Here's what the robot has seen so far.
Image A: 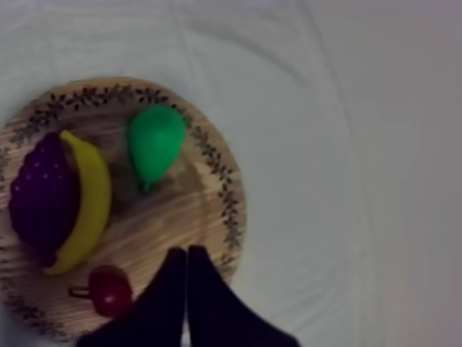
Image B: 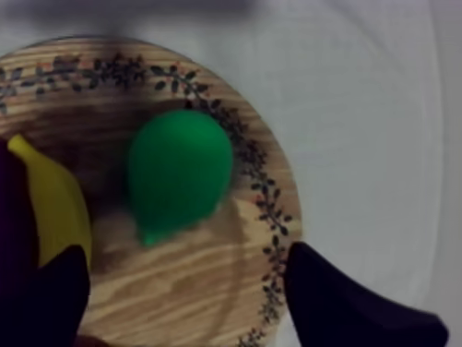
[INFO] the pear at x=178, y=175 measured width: 5.9 cm.
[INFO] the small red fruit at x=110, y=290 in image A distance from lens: 33.3 cm.
